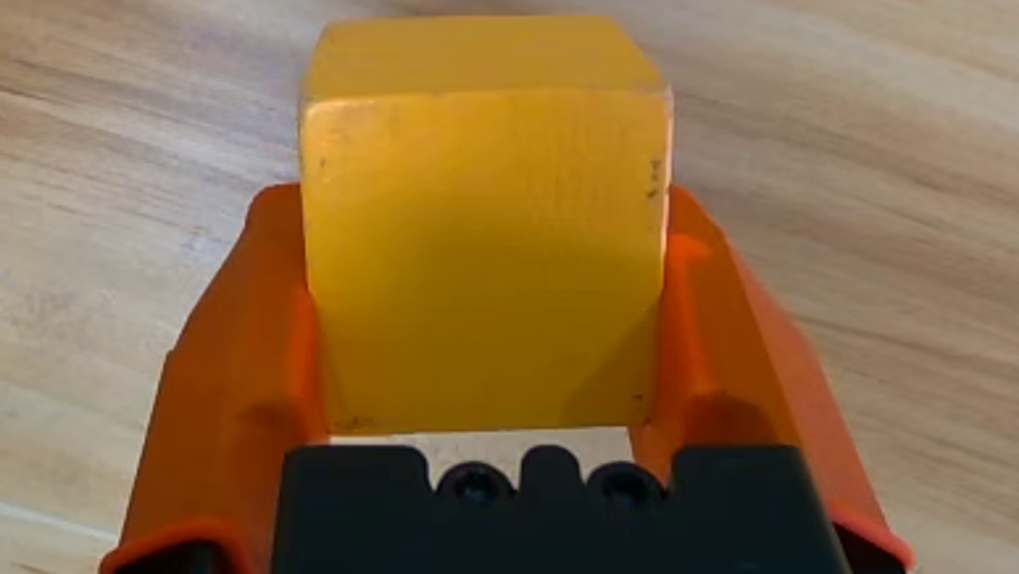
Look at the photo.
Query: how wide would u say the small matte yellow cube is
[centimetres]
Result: around 3.8 cm
